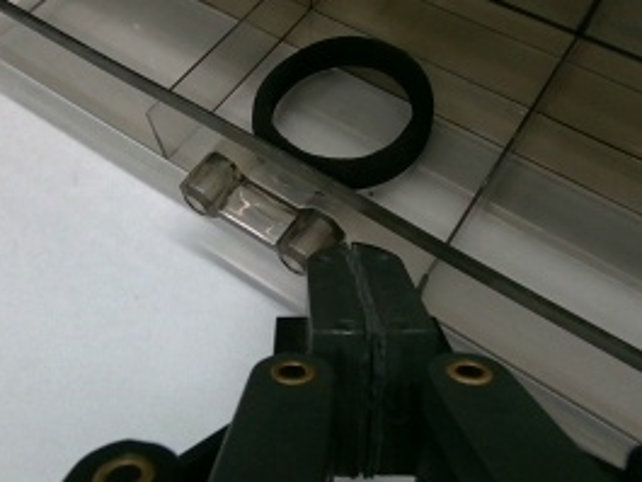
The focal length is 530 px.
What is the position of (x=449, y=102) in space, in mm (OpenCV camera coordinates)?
(34, -37, 143)

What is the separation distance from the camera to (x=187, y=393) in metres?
0.110

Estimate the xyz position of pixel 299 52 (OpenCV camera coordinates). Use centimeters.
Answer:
(-0.6, -5.3, 14.8)

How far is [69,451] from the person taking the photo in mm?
104

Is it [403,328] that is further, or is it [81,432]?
[81,432]

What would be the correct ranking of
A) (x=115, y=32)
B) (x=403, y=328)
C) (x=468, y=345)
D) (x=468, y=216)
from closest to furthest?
(x=403, y=328), (x=468, y=345), (x=468, y=216), (x=115, y=32)

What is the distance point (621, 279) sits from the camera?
0.122 metres

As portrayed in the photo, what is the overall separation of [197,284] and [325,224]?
0.135 ft

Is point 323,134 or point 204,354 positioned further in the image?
point 323,134

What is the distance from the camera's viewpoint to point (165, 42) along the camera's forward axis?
157 mm

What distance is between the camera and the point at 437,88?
14.4 centimetres

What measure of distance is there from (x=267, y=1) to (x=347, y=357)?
120 mm

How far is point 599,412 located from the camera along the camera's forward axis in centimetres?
9.5

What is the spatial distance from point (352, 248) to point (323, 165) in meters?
0.028

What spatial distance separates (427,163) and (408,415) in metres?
0.078

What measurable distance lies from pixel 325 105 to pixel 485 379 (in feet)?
0.321

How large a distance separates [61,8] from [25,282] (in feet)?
0.309

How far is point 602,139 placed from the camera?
0.137 m

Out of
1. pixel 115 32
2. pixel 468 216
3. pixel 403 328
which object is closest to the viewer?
pixel 403 328

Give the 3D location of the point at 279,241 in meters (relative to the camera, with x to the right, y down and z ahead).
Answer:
(-0.008, 0.000, 0.097)

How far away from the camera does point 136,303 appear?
11.9cm

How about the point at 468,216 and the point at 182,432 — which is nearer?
the point at 182,432

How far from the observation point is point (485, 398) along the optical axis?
0.064 meters
